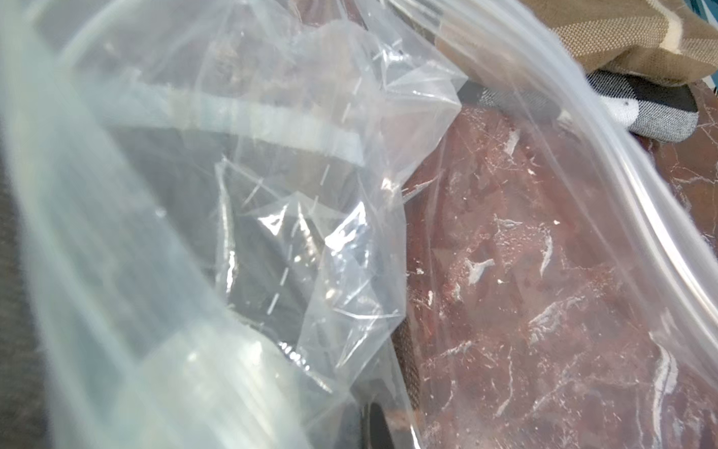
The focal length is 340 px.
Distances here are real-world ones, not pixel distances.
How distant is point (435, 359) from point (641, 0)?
1.001ft

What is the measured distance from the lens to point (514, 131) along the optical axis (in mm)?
271

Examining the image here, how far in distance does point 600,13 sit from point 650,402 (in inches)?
10.17

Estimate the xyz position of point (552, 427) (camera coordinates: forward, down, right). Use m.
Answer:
(0.192, 0.108, 0.110)

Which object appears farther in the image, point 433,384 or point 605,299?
point 605,299

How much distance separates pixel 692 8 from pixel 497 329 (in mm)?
549

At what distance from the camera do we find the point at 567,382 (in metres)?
0.206

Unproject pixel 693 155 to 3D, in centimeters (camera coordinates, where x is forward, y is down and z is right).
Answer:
(35.3, -6.7, 35.0)

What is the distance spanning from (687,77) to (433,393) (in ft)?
1.065

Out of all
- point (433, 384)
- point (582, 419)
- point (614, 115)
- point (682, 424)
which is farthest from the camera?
point (614, 115)

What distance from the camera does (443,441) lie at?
0.561 ft

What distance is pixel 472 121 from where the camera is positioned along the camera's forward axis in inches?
10.21

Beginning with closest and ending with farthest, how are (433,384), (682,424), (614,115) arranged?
(433,384), (682,424), (614,115)

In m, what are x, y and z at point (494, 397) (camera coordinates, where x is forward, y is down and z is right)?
(0.188, 0.089, 0.075)

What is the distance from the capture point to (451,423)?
0.575ft

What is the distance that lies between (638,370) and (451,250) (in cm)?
15.1

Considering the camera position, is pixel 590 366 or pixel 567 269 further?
pixel 567 269

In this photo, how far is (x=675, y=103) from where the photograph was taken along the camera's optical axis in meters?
0.307

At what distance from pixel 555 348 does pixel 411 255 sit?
0.354 feet

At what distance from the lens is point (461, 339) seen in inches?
7.62

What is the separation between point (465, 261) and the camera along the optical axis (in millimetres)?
213

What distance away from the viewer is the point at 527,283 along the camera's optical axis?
222 millimetres

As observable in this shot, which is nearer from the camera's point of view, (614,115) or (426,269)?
(426,269)
